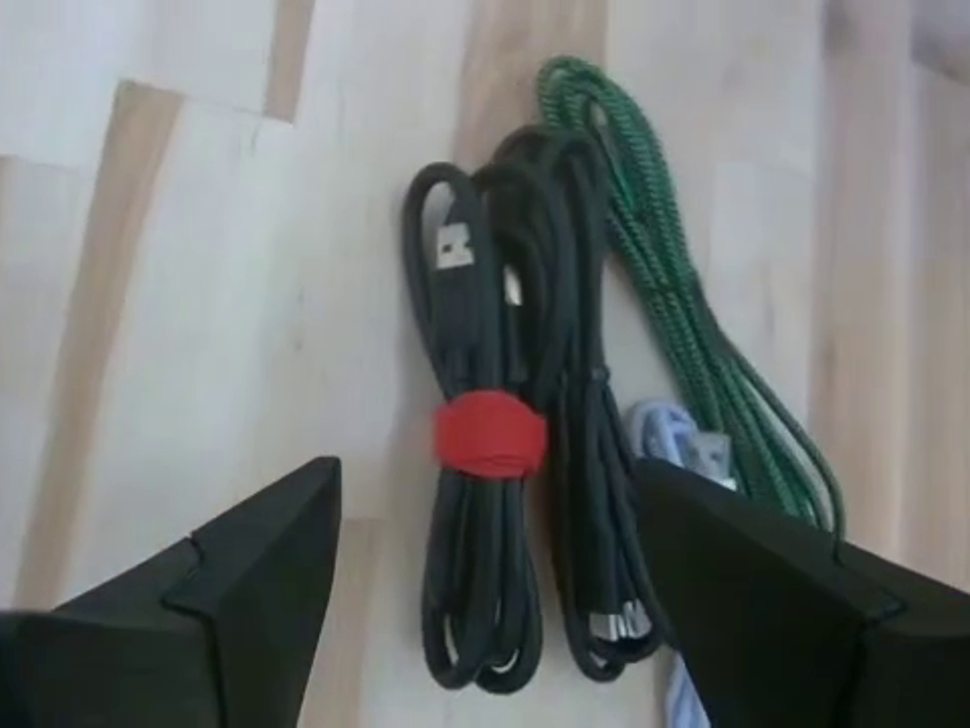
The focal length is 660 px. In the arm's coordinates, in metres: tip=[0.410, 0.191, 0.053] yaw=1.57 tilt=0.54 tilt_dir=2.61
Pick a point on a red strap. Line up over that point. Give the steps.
Red strap: at (486, 433)
Spot straight below the gripper: (396, 461)
Error right in the image ≈ 0.014 m
Error up in the image ≈ 0.007 m
Image right, in the arm's axes = (cos(yaw), sin(yaw)) = (cos(1.57), sin(1.57)) = (0.001, 1.000)
Image up, in the arm's axes = (-sin(yaw), cos(yaw)) = (-1.000, 0.001)
Move = error right · image right + error up · image up = 0.014 · (0.001, 1.000) + 0.007 · (-1.000, 0.001) = (-0.007, 0.014) m
Goal = tip + move = (0.410, 0.191) + (-0.007, 0.014) = (0.403, 0.205) m
Distance to move = √((-0.007)² + 0.014²) = 0.016 m
Lined up before the move (within 0.02 m)? 0.016 < 0.02, so yes
